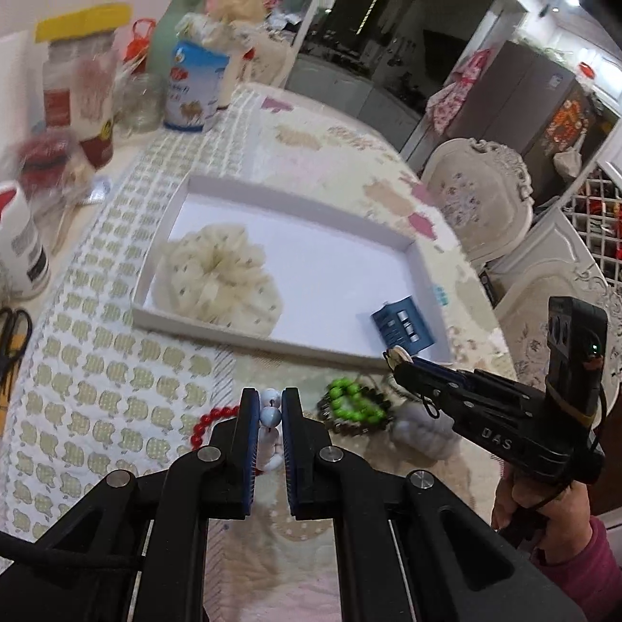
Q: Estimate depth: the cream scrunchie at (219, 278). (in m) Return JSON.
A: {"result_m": 0.262}
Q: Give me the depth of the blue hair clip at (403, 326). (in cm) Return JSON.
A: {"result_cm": 31.4}
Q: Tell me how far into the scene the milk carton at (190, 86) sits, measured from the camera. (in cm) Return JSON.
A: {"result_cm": 36.2}
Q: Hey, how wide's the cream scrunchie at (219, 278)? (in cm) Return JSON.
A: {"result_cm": 10.8}
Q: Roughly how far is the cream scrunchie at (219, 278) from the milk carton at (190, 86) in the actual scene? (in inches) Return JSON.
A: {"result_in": 14.9}
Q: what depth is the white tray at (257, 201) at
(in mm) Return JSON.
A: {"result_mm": 361}
